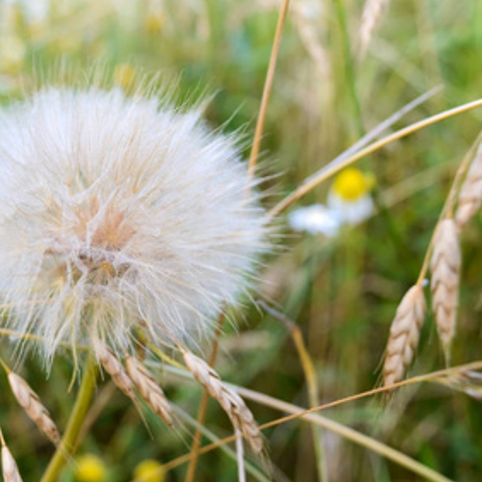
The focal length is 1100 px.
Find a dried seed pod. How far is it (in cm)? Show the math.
Position in the image: (445, 281)
Opposite edges: (446, 219), (446, 359)
Size in the image = 359 - 219 = 140 px
Real size ≈ 2.1 cm
Depth = focal length * real size / size in the image = 1100 * 2.1 / 140 = 16.5 cm
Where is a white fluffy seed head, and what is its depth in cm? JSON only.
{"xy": [105, 217], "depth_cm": 18.1}
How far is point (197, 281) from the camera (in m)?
0.183
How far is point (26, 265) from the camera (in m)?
0.183
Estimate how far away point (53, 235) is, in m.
0.183
